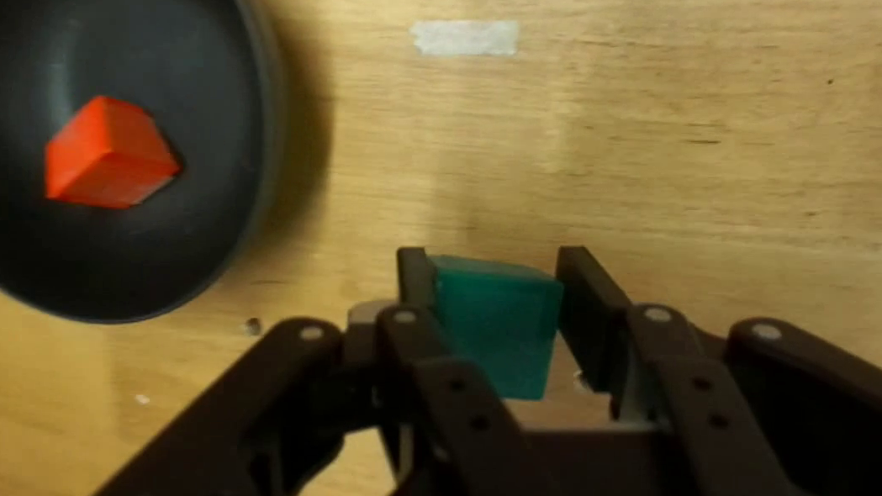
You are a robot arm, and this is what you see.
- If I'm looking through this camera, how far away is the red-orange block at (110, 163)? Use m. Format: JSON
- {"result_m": 0.249}
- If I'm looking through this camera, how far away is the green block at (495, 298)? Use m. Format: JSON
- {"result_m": 0.155}
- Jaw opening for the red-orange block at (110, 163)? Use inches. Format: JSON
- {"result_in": 2.1}
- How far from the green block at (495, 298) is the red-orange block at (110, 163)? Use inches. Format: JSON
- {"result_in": 6.8}
